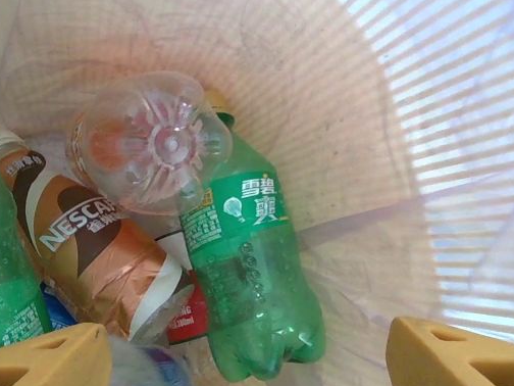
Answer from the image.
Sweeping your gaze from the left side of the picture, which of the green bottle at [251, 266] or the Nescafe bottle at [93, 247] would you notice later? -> the green bottle
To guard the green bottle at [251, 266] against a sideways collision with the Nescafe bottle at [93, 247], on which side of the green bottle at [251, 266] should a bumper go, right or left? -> left
